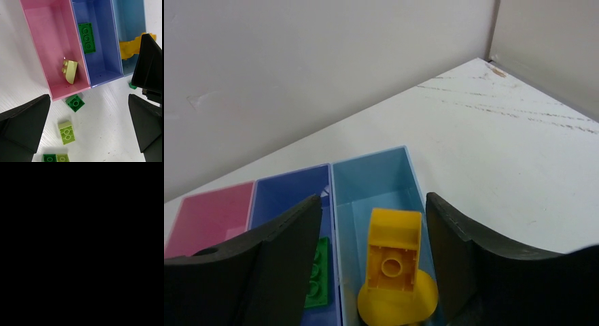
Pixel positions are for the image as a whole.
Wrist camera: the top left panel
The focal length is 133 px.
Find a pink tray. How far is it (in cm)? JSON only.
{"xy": [48, 50], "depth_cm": 27.3}
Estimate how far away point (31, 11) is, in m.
0.24
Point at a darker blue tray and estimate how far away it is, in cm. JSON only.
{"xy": [101, 64], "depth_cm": 32.7}
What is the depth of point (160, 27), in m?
0.38
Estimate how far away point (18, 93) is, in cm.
27.2
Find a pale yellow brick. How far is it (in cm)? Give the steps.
Pixel: (70, 70)
Edges: (66, 80), (71, 60)
Size in the image = √((71 − 66)² + (80 − 60)²) = 21 px
True size ≈ 4.2 cm
Distance from the camera = focal length × true size ÷ size in the image = 133 × 4.2 ÷ 21 = 26.6 cm
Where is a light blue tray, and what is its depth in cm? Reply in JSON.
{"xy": [129, 20], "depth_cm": 30.5}
